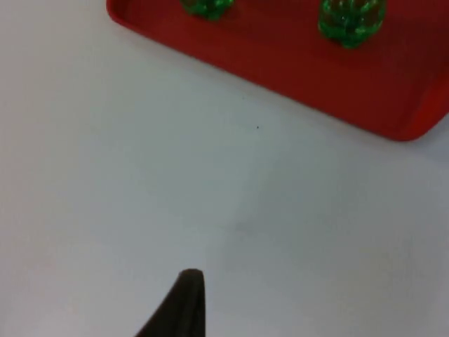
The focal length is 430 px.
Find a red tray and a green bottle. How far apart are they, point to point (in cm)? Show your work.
Red tray: pixel (386, 87), depth: about 41.0 cm
Green bottle: pixel (348, 21), depth: about 40.6 cm
Difference in the image plane: about 7.2 cm
Depth difference = 41.0 - 40.6 = 0.4 cm
Straight-line distance = sqrt(difference in the image plane^2 + depth difference^2) = sqrt(7.2^2 + 0.4^2) = 7.2 cm
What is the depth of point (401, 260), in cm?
35.9
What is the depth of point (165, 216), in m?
0.39
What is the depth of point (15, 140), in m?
0.42
